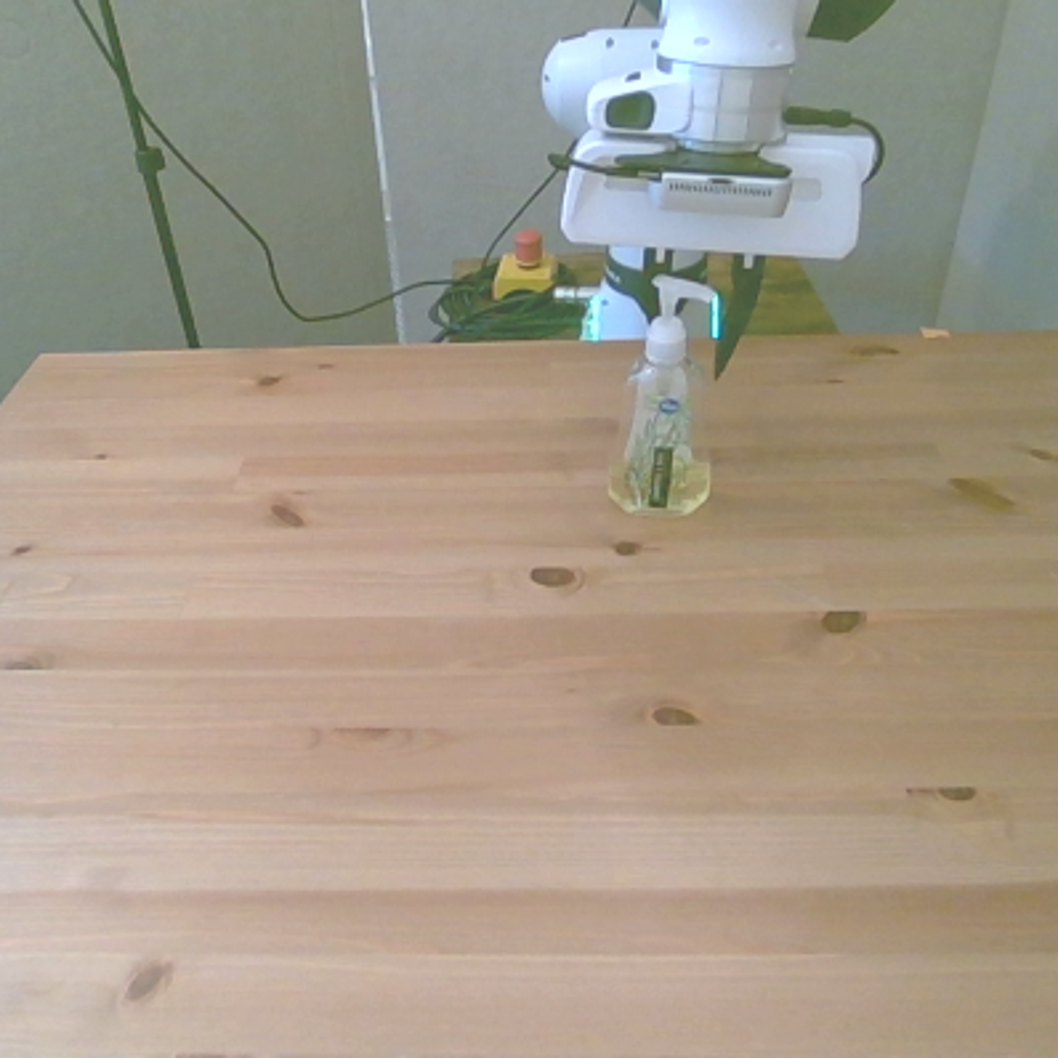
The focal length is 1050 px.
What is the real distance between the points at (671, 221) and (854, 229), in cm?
11.9
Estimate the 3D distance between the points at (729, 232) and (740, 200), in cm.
2.2
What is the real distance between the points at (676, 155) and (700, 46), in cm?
7.3
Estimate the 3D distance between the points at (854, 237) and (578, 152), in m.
0.191
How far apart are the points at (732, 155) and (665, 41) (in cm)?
8.2
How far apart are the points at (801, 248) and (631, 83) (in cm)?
15.7
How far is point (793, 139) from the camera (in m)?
0.678
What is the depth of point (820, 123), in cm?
67.4
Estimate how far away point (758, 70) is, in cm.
63.1
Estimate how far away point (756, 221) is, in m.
0.694
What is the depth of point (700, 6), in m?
0.623
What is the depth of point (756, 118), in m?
0.644
